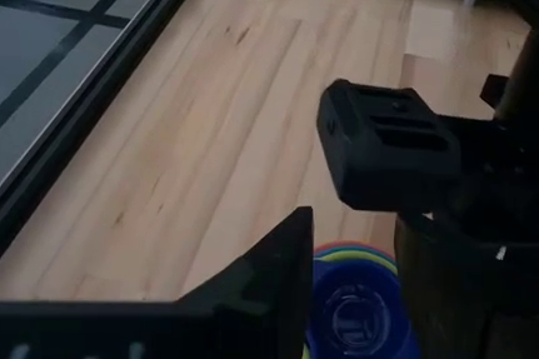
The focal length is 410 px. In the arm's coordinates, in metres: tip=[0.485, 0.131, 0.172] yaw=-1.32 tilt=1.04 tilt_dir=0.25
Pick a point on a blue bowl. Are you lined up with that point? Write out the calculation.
Blue bowl: at (353, 324)
Going straight down, the gripper lands at: (345, 343)
Error right in the picture: about 0.003 m
Error up in the picture: about 0.009 m
Picture right, in the arm's axes = (cos(yaw), sin(yaw)) = (cos(-1.32), sin(-1.32)) = (0.248, -0.969)
Picture up, in the arm's axes = (-sin(yaw), cos(yaw)) = (0.969, 0.248)
Move = error right * picture right + error up * picture up = 0.003 * (0.248, -0.969) + 0.009 * (0.969, 0.248) = (0.009, -0.001) m
Target = tip + move = (0.485, 0.131) + (0.009, -0.001) = (0.494, 0.130) m
Length of the move = sqrt(0.009^2 + (-0.001)^2) = 0.009 m
Lined up (within 0.02 m)? 0.009 < 0.02, so yes
